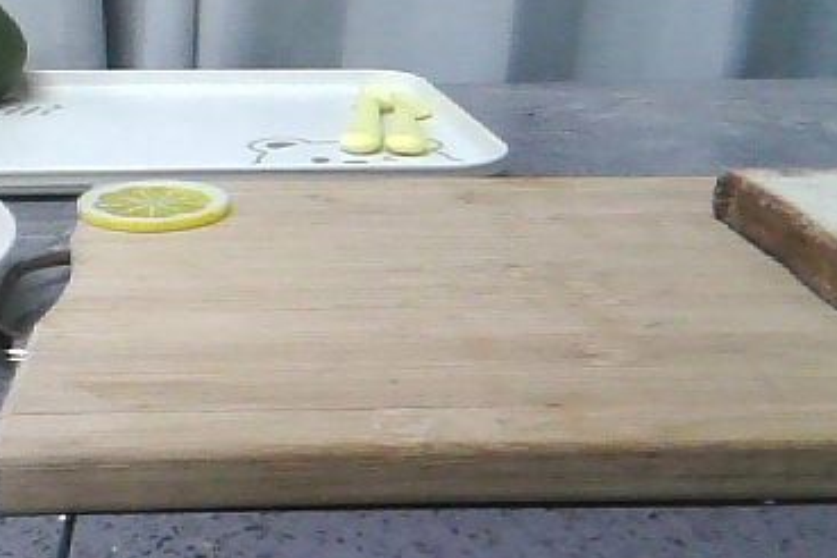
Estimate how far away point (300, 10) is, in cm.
81.9
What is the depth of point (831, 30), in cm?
84.3
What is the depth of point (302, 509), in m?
0.260
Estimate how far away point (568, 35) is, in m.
0.875
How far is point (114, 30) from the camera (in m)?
0.825
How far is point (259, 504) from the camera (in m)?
0.260
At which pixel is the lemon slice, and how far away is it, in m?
(198, 207), 0.412 m
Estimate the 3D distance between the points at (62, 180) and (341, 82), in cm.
29.9
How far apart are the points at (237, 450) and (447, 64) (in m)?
0.628
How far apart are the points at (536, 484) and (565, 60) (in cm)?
70.1
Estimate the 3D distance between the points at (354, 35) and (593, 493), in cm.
65.3
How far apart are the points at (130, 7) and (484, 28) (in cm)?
25.4
